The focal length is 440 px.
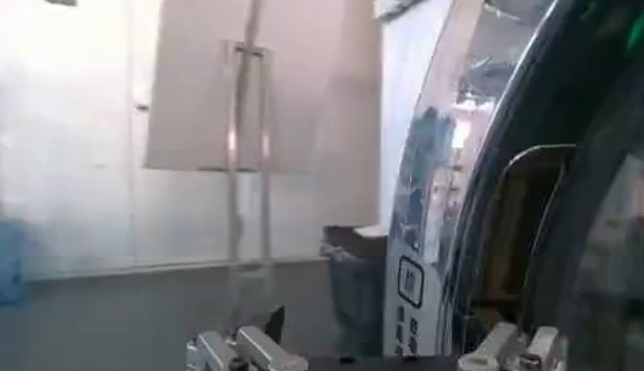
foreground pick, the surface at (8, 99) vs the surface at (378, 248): surface at (378, 248)
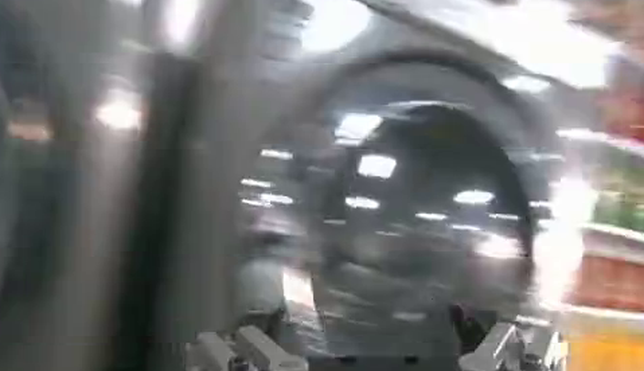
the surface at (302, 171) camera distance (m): 0.57
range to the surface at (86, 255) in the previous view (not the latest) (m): 2.70
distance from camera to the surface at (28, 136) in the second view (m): 0.47
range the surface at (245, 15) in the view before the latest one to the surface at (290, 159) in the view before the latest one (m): 0.51
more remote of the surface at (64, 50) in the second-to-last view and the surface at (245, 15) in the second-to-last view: surface at (64, 50) in the second-to-last view
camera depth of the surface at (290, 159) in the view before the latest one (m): 1.59
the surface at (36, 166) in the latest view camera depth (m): 0.47
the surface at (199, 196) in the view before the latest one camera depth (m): 2.99
